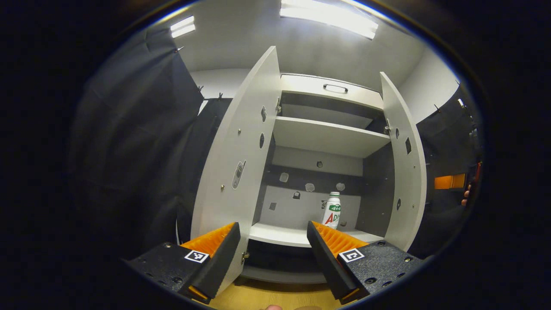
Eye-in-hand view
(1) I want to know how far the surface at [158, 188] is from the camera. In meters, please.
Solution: 0.582
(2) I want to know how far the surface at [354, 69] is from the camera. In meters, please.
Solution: 1.310
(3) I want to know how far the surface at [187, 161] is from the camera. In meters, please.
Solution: 0.884
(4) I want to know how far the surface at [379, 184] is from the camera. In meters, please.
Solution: 0.463
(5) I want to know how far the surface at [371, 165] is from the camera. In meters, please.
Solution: 0.564
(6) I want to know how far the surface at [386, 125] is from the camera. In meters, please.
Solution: 0.433
